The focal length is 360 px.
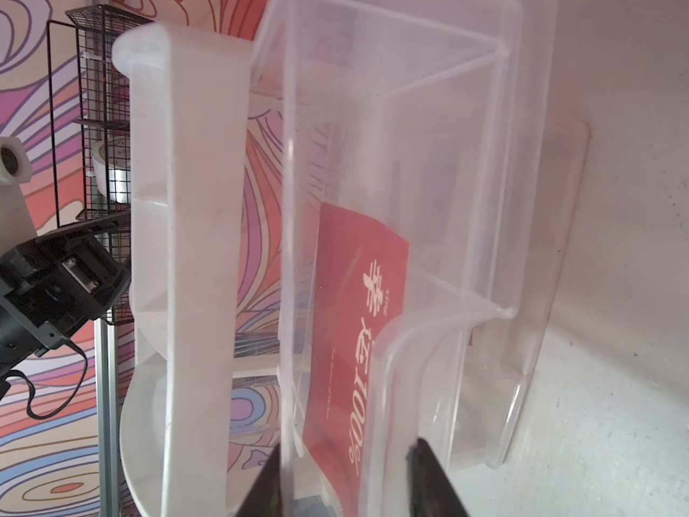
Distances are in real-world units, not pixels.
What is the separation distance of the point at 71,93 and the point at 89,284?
0.412 metres

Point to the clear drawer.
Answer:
(391,73)

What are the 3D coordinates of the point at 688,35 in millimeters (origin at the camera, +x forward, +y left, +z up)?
(169, -166, 100)

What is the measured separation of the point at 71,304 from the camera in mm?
278

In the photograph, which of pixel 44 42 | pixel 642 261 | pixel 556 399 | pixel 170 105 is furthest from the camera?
pixel 44 42

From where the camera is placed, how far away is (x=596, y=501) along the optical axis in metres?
0.205

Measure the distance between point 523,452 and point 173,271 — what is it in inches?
9.99

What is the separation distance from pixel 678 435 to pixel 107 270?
0.378m

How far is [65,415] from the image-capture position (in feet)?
2.183

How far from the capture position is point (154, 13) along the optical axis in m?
0.555

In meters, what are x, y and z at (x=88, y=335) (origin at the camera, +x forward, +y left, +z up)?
(0.639, 0.443, -0.124)

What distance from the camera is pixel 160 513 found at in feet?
0.653

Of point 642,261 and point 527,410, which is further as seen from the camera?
point 527,410

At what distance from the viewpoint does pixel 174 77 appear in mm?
147

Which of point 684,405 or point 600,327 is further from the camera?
point 600,327

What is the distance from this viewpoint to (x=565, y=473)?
224 millimetres

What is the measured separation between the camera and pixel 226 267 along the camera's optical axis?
0.554ft

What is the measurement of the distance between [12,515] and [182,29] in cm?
92.0
